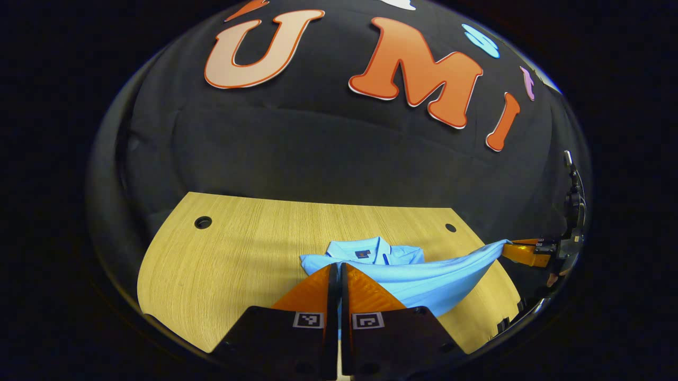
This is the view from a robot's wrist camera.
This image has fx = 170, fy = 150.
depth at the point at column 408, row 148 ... 16.9 in
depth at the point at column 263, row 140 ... 14.5 in
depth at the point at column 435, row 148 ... 17.1 in
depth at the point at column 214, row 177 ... 16.2 in
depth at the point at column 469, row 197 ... 24.9 in
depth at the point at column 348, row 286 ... 4.1 in
